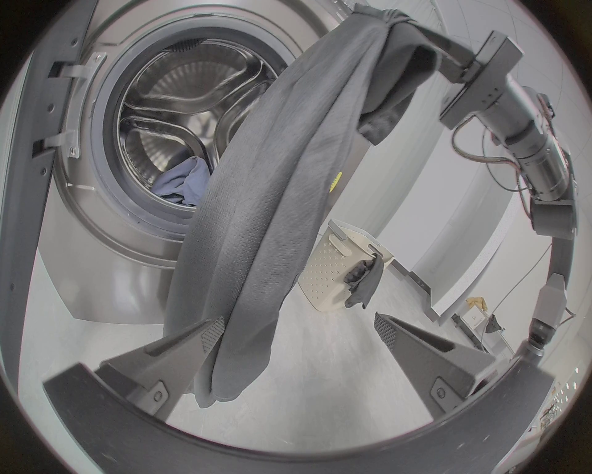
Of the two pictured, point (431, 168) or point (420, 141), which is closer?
point (420, 141)

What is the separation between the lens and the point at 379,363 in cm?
54.0

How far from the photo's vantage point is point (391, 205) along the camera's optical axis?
193.8 centimetres

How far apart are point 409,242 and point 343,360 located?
6.833 feet

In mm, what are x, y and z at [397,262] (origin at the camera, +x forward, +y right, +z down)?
(2064, 1486, 371)

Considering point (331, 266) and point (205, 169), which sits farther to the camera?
point (331, 266)

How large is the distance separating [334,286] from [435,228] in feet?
6.819

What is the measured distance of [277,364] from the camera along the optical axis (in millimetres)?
390

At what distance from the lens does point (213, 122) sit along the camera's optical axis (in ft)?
1.149

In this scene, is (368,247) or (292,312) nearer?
(292,312)

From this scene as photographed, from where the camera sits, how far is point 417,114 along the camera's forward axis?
1.088 m

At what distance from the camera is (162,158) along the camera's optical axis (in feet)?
1.136

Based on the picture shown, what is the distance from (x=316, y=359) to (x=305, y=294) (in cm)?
29.5

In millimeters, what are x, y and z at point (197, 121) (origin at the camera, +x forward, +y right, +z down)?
(326, -260, -306)

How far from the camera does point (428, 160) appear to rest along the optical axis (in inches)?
68.31

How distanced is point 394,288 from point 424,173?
1697mm

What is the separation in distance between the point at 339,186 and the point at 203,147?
0.385 metres

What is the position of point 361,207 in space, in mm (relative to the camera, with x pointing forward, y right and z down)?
(1566, 682, -303)

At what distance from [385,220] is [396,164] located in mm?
909

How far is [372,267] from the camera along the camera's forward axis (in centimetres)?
51.9

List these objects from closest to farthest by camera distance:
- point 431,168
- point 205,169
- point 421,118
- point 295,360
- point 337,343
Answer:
point 205,169, point 295,360, point 337,343, point 421,118, point 431,168

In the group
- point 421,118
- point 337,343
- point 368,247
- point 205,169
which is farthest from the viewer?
point 421,118

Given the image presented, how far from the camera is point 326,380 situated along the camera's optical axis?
0.401m
